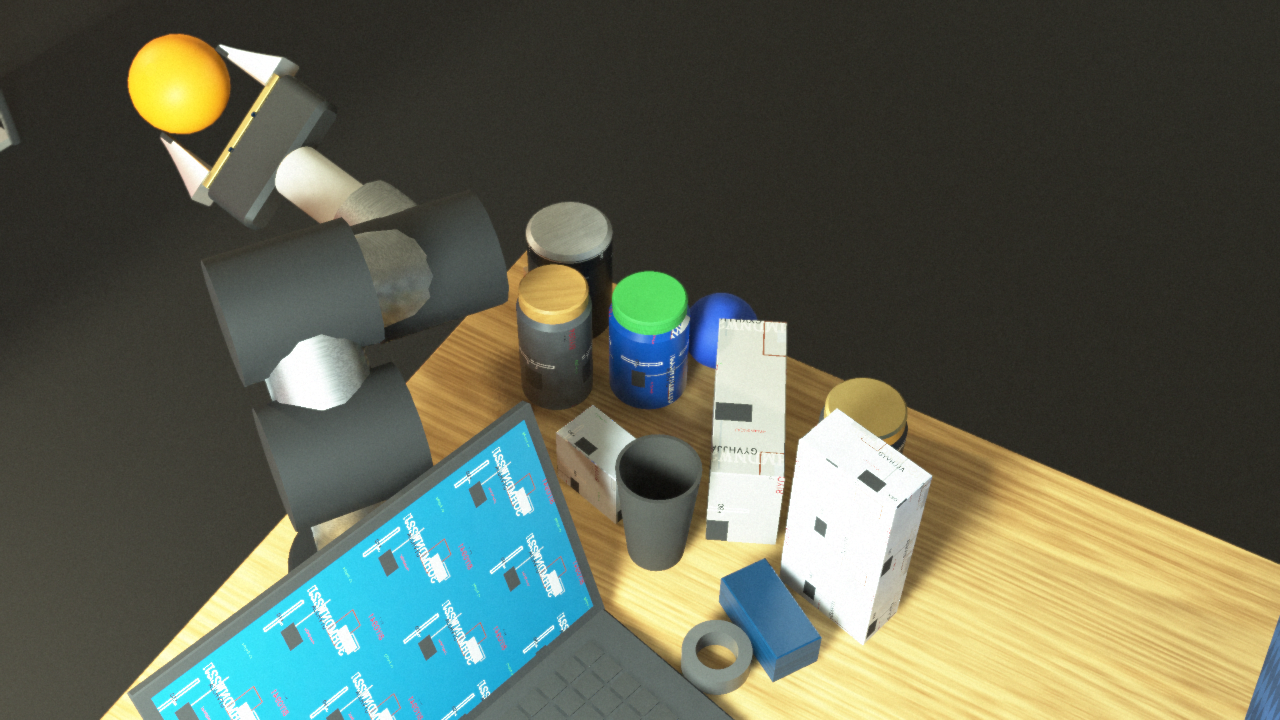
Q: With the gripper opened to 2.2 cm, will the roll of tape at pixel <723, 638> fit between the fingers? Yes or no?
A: no
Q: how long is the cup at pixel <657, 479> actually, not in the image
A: 11.1 cm
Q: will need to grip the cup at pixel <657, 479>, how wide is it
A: 5.6 cm
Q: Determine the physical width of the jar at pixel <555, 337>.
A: 6.0 cm
